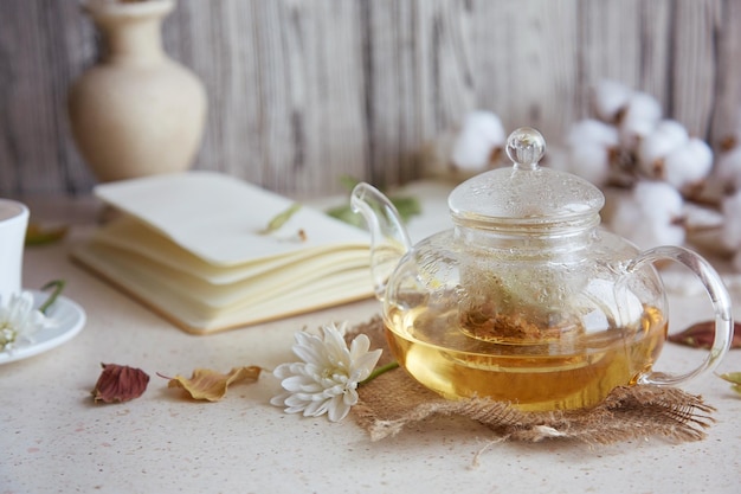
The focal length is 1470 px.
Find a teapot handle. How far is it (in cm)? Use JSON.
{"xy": [716, 302], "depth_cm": 71.8}
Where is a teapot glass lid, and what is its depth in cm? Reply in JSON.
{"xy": [524, 190], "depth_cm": 74.3}
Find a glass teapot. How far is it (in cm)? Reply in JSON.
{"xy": [528, 290], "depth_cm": 73.2}
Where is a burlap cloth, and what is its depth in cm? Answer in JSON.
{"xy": [528, 427], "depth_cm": 73.1}
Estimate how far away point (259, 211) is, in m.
1.009
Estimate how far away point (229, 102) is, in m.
1.254
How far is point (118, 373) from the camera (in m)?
0.815
